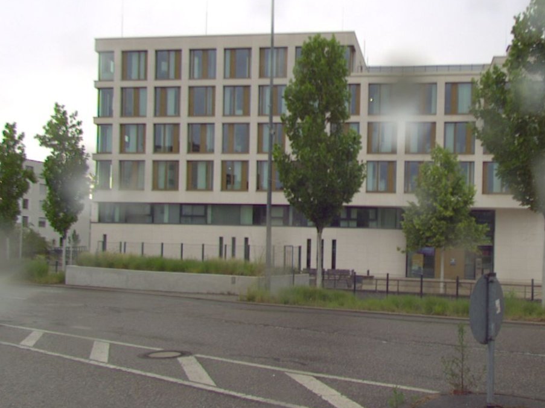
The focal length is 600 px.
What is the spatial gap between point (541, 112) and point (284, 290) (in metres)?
8.74

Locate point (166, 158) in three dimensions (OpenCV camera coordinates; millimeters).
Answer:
(-9395, -3936, 56008)

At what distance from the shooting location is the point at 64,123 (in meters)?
27.3

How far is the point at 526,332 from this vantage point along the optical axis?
10977 mm

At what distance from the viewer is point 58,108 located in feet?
89.0

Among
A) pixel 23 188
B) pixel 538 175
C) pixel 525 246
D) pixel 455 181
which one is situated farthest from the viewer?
pixel 525 246

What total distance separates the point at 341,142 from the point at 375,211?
36.1 metres

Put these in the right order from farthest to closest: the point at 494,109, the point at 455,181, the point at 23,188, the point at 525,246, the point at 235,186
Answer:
the point at 235,186 → the point at 525,246 → the point at 23,188 → the point at 455,181 → the point at 494,109

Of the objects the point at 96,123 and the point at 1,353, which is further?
the point at 96,123

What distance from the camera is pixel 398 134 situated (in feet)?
167

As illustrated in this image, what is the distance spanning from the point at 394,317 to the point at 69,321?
730 centimetres

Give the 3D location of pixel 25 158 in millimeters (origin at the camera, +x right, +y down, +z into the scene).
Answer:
(-11868, -2111, 30997)

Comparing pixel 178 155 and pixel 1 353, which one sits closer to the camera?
pixel 1 353

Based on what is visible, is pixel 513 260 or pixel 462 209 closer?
pixel 462 209

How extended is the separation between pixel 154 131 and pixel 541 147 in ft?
153

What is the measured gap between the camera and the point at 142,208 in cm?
5679

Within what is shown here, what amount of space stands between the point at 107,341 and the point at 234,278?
9.14 meters

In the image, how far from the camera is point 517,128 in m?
13.9

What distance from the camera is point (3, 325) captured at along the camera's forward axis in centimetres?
1309

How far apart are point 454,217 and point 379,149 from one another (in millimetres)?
24644

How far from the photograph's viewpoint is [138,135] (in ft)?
188

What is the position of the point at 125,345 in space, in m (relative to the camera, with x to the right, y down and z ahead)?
(-2.37, 2.25, 10.05)

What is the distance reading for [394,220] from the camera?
53.6m
